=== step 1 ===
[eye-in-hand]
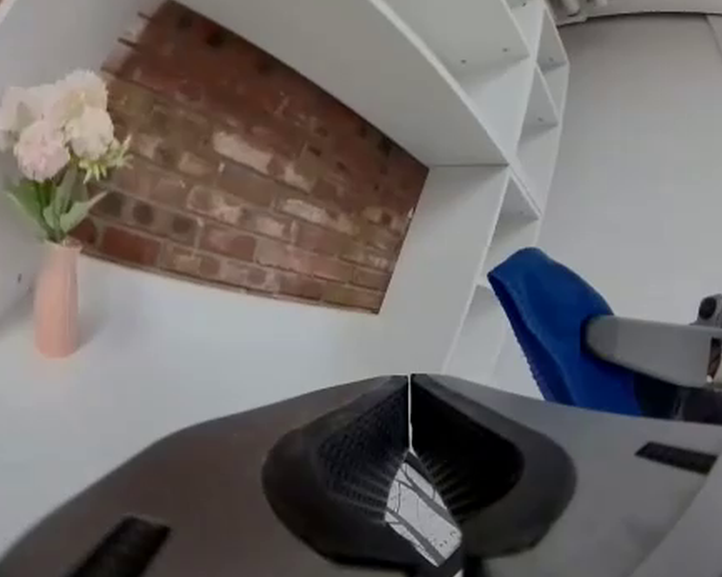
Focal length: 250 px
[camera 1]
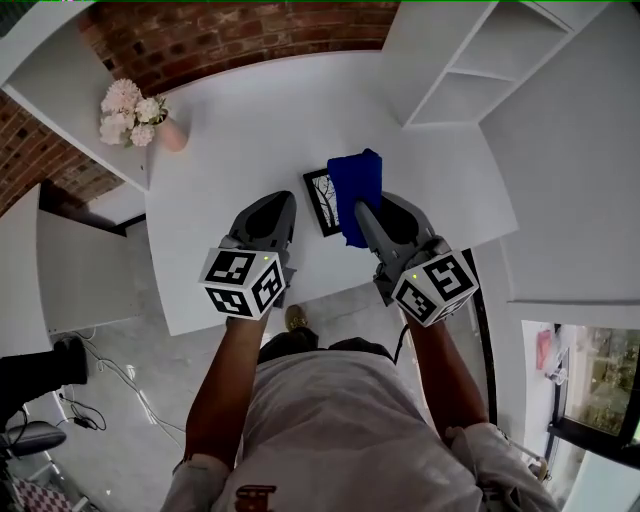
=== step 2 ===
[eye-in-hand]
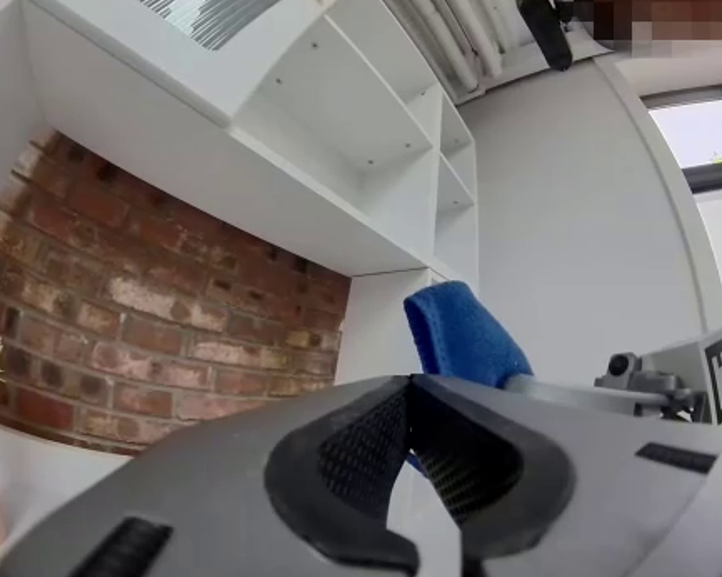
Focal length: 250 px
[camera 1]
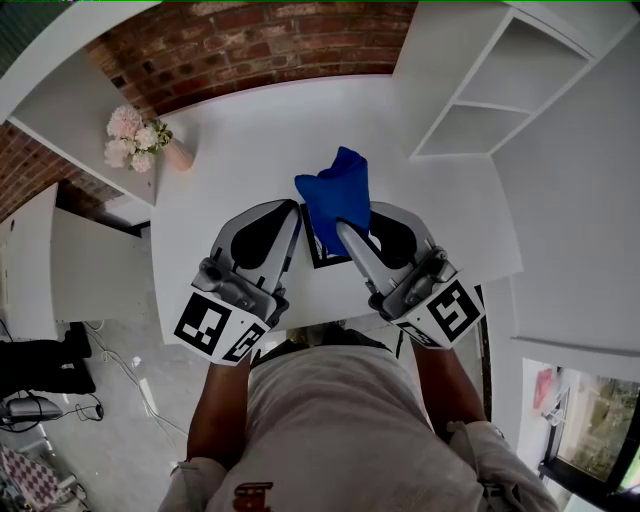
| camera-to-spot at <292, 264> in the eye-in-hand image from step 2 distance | 624 mm. |
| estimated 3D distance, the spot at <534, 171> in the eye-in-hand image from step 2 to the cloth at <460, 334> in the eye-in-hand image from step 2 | 1249 mm. |
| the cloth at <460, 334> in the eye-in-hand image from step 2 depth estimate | 121 mm. |
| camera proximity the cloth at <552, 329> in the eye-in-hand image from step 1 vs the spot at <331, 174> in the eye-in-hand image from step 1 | The cloth at <552, 329> in the eye-in-hand image from step 1. |
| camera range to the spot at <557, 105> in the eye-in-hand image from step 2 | 875 mm. |
